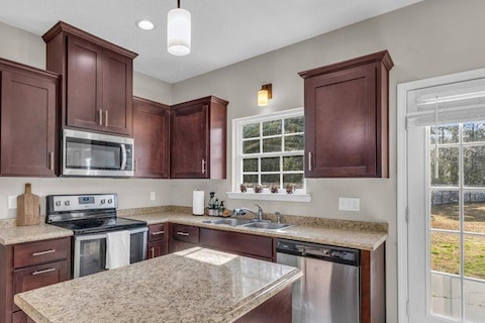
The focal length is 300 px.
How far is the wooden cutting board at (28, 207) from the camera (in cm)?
279.1
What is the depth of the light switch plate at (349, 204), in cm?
272.8
